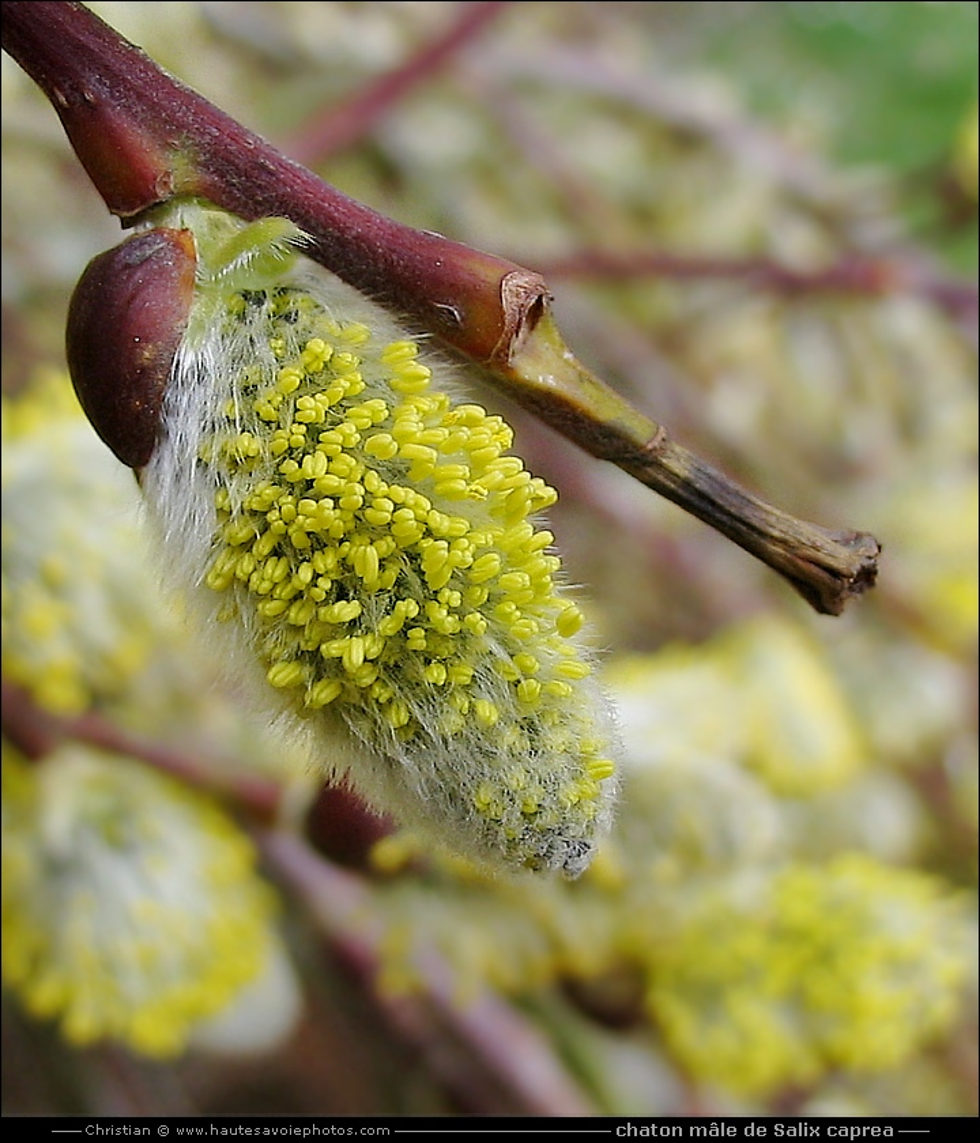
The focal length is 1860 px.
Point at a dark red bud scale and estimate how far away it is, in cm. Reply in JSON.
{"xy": [129, 336], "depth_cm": 6.6}
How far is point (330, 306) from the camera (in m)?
0.068
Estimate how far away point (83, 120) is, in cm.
6.6
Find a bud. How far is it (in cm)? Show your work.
Pixel: (372, 553)
Edges: (170, 210), (568, 874)
Apparent size = √((568 − 170)² + (874 − 210)²) = 774 px
True size ≈ 2.7 cm
Distance = focal length × true size / apparent size = 1860 × 2.7 / 774 = 6.5 cm
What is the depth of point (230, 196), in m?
0.067
